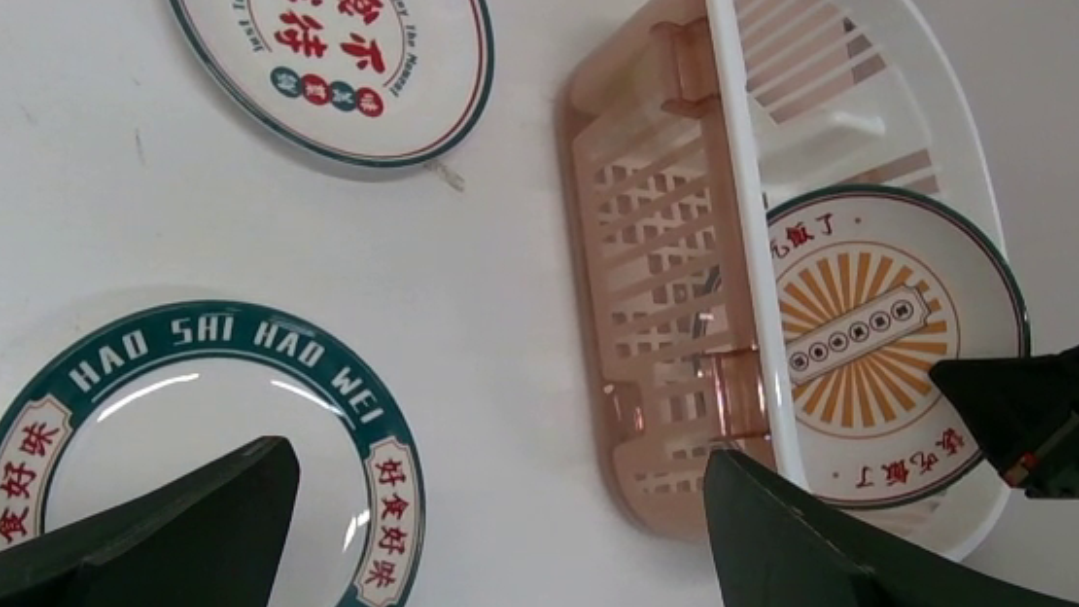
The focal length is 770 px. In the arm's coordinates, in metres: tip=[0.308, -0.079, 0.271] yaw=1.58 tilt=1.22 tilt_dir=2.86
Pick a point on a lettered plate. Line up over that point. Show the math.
Lettered plate: at (891, 286)
Spot straight below the gripper: (172, 512)
Error right in the image ≈ 0.346 m
Error up in the image ≈ 0.139 m
Image right, in the arm's axes = (cos(yaw), sin(yaw)) = (cos(1.58), sin(1.58)) = (-0.009, 1.000)
Image up, in the arm's axes = (-sin(yaw), cos(yaw)) = (-1.000, -0.009)
Move = error right × image right + error up × image up = 0.346 × (-0.009, 1.000) + 0.139 × (-1.000, -0.009) = (-0.142, 0.345) m
Goal = tip + move = (0.308, -0.079) + (-0.142, 0.345) = (0.166, 0.266) m
Length of the move = √((-0.142)² + 0.345²) = 0.373 m
Already lined up (within 0.02 m)? 0.373 ≥ 0.02, so no
